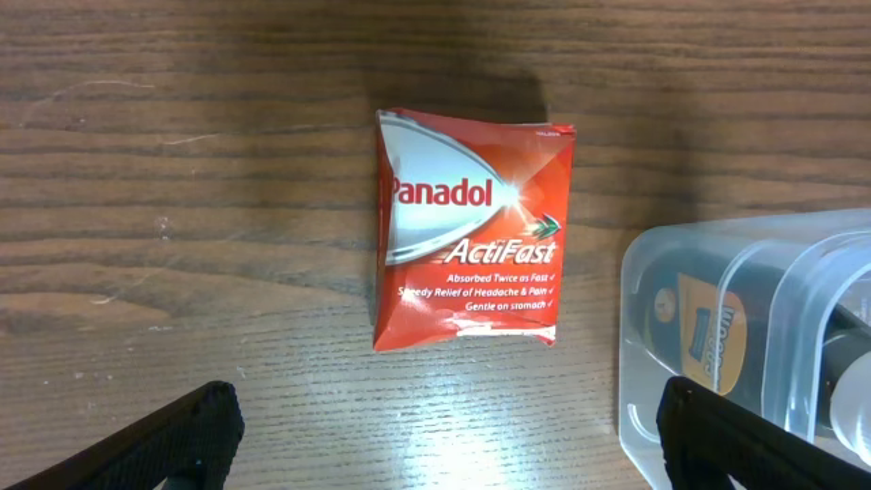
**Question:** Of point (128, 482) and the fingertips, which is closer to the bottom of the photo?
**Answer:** point (128, 482)

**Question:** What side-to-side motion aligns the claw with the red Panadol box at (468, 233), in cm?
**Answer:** right: 1.1 centimetres

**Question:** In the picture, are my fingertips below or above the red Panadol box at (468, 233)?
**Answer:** below

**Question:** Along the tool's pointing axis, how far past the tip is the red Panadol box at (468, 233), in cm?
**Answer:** 6.6 centimetres

